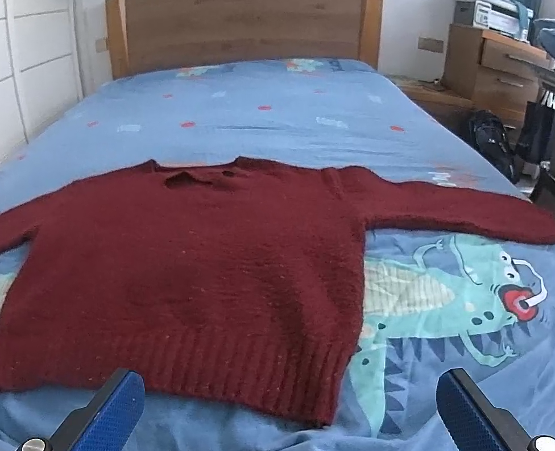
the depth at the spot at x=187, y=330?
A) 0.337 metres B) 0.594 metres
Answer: A
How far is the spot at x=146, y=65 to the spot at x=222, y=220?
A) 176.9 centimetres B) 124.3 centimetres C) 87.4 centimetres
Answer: A
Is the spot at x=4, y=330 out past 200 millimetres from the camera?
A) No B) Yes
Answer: B
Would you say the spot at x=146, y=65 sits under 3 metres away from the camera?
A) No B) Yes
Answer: B
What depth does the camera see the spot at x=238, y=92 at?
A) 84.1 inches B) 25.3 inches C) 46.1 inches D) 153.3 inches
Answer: C
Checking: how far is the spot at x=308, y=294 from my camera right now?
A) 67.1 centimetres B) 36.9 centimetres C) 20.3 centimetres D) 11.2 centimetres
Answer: B
